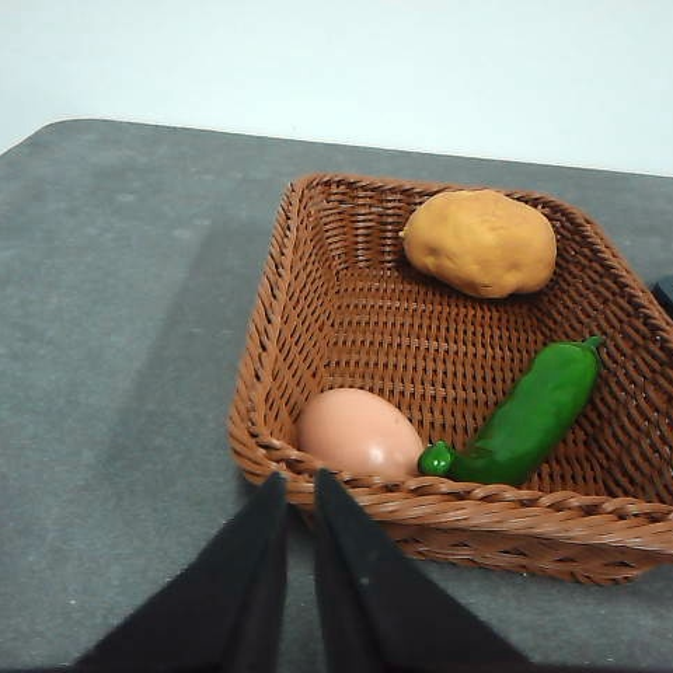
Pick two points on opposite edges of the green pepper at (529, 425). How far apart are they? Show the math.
Actual size: about 2.9 cm
Edges: (505, 397), (551, 450)
Size in pixels = sqrt((551 - 505)^2 + (450 - 397)^2) = 70 px
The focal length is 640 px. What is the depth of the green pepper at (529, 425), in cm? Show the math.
Depth = focal length * actual size / size in pixels = 640 * 2.9 / 70 = 26.5 cm
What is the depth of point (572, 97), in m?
0.68
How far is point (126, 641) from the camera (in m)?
0.07
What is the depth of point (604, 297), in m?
0.34
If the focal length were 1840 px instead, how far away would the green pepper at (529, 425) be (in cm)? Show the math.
Depth = focal length * actual size / size in pixels = 1840 * 2.9 / 70 = 76.2 cm
